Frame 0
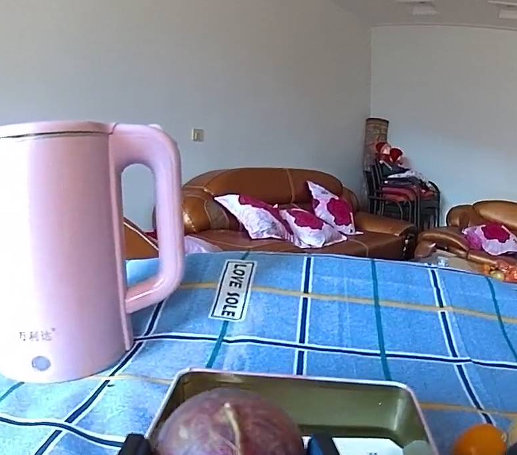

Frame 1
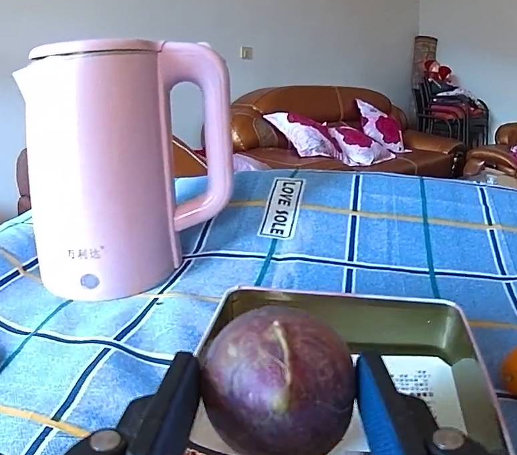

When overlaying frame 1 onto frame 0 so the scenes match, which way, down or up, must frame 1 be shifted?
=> Down.
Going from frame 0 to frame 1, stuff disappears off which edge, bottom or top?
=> Top.
